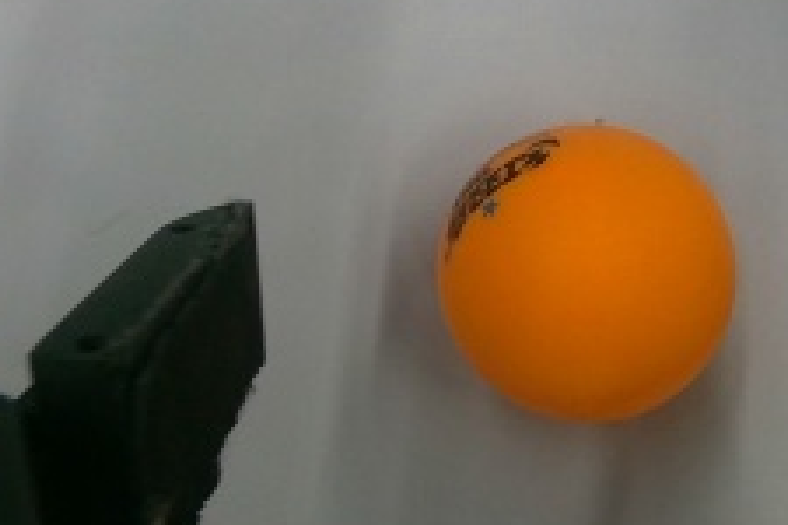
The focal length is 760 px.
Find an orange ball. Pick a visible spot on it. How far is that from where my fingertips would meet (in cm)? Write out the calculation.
Where the fingertips would meet: at (534, 249), depth: about 11.4 cm
Orange ball: at (586, 271), depth: about 8.9 cm
Forward = object depth - fingertip depth = 8.9 - 11.4 = -2.5 cm
Right of the fingertips: about 0.4 cm
Down from the fingertips: about 0.1 cm
Distance = sqrt(forward^2 + right^2 + down^2) = sqrt((-2.5)^2 + 0.4^2 + 0.1^2) = 2.5 cm
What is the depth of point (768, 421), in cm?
12.1
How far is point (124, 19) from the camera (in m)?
0.142
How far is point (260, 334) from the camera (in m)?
0.098
